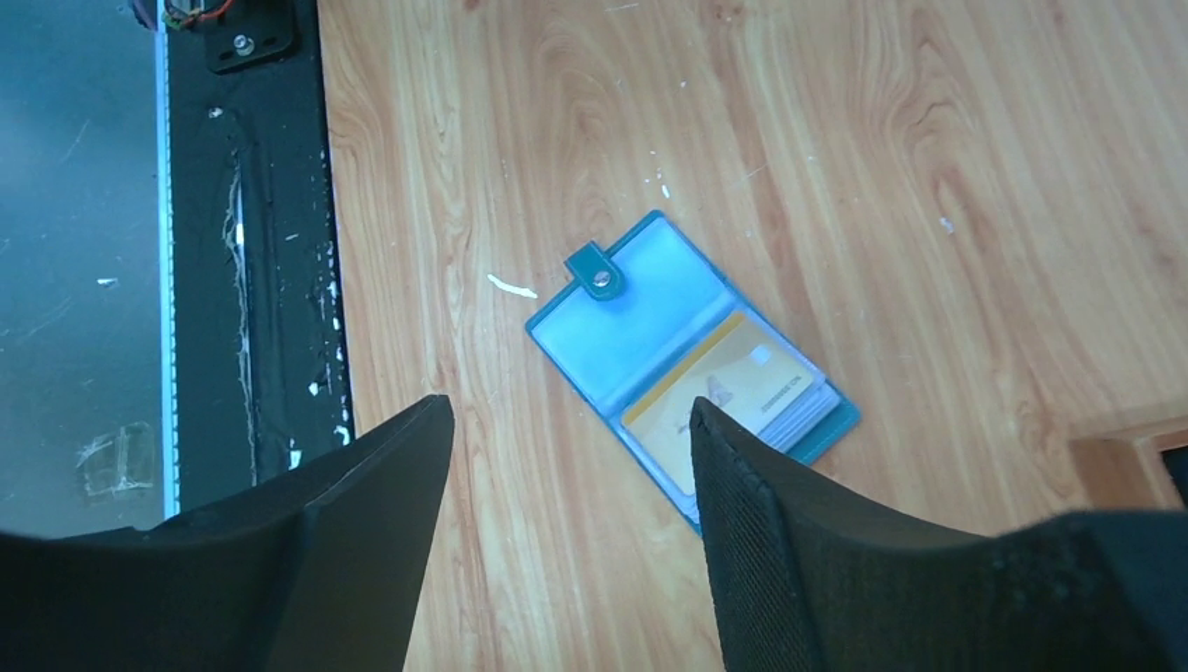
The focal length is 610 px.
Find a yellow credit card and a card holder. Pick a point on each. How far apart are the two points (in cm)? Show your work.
Yellow credit card: at (720, 385), depth ≈ 30.7 cm
Card holder: at (659, 300), depth ≈ 32.8 cm
Difference in the image plane ≈ 5.3 cm
Depth difference = 32.8 − 30.7 = 2.1 cm
Distance = √(difference in the image plane² + depth difference²) = √(5.3² + 2.1²) = 5.7 cm
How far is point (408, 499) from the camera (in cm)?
11.5
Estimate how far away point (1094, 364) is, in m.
0.293
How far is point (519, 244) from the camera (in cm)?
36.5
